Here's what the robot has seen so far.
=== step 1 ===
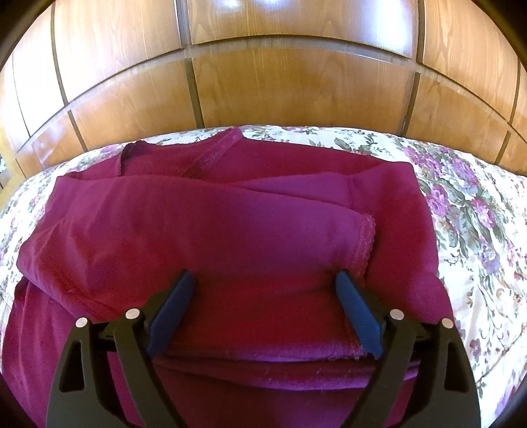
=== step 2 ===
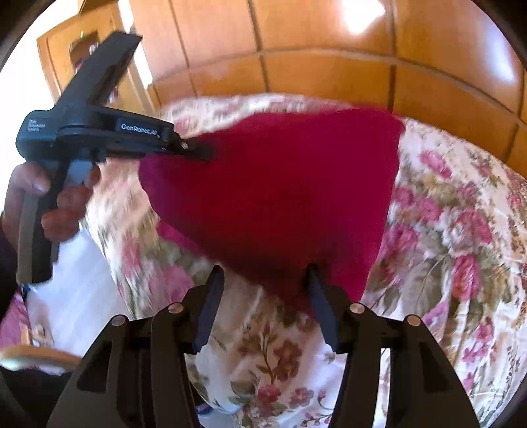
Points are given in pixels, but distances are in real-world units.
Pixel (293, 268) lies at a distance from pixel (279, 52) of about 24.4 inches.
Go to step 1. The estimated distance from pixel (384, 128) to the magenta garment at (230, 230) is 14.0 inches.
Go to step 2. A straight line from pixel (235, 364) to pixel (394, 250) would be 6.2 inches long.
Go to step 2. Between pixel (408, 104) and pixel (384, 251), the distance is 18.1 inches.
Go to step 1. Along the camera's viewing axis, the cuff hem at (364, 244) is 4.2 inches out.
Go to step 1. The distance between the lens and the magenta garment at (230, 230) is 4.3 inches.
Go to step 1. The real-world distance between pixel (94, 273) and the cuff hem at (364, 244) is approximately 7.0 inches.
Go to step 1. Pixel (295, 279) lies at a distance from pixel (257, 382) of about 2.2 inches.
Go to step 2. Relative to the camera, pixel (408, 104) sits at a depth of 13.7 inches.
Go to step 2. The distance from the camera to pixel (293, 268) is 5.2 inches.
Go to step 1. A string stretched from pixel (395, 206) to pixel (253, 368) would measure 5.1 inches.
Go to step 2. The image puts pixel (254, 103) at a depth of 18.0 inches.
